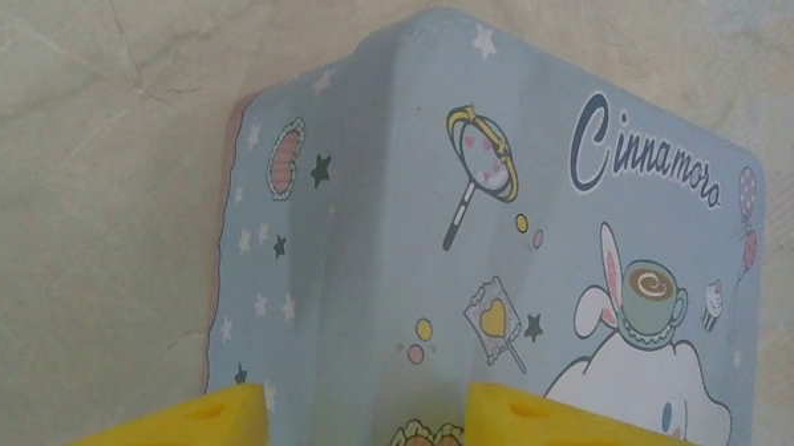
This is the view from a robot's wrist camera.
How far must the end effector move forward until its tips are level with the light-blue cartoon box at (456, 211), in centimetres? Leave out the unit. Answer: 1.6
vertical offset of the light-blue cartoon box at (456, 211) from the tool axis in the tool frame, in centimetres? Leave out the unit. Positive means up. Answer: +3.2
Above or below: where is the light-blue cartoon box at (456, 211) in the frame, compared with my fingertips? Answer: above
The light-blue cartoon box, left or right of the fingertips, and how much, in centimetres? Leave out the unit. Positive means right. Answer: +1.6
